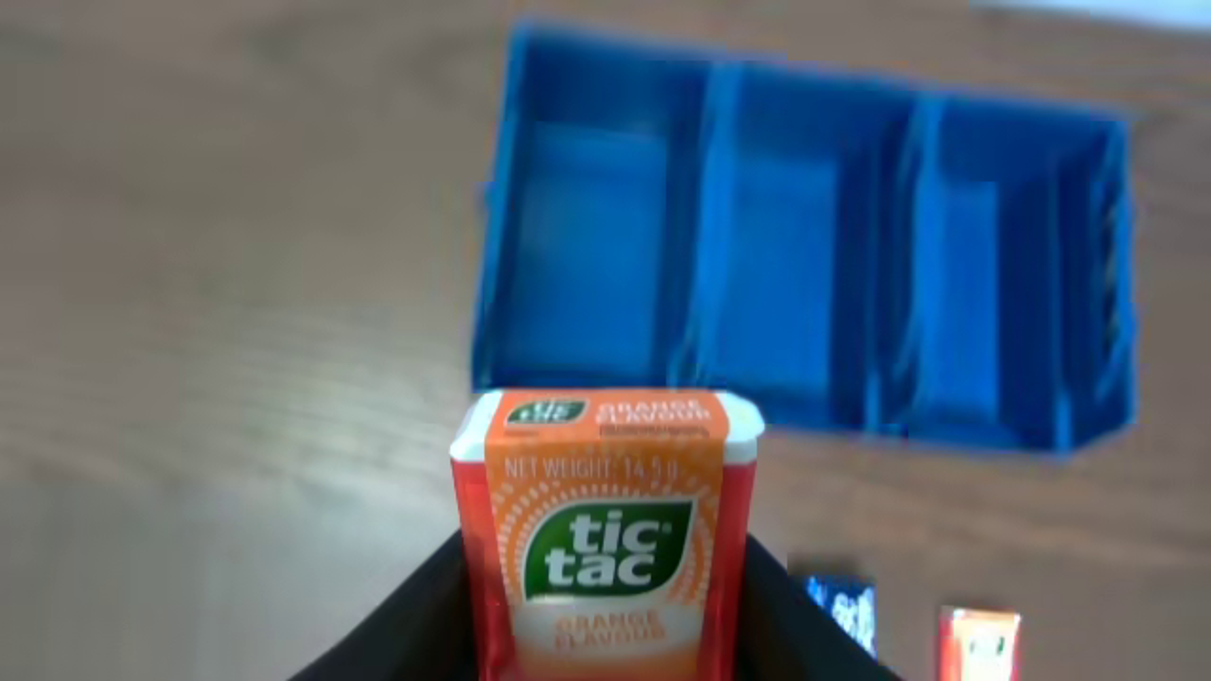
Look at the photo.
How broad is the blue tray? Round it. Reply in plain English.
Probably around 7 inches.

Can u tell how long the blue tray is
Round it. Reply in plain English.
I make the blue tray about 12 inches.

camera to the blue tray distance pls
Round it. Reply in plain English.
Around 13 inches.

